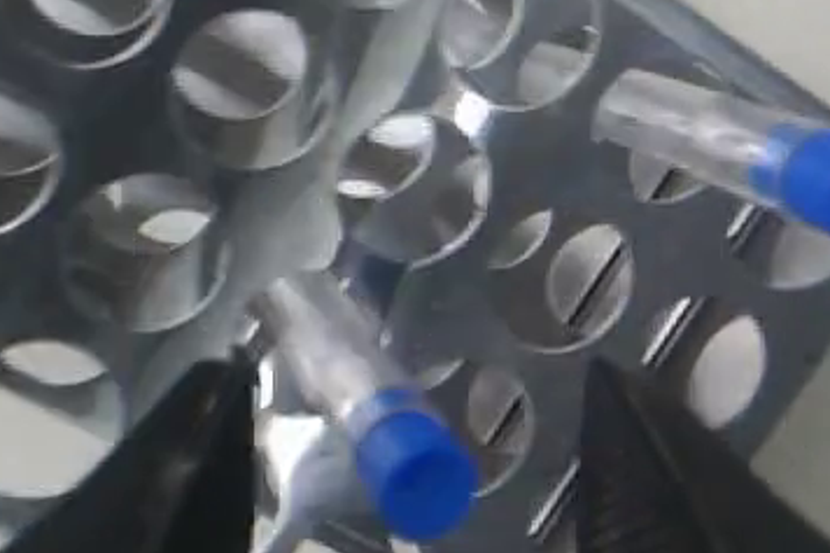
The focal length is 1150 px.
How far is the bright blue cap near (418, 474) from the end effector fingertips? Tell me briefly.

Measured at the fingertips, my distance to the bright blue cap near (418, 474) is 1.2 centimeters.

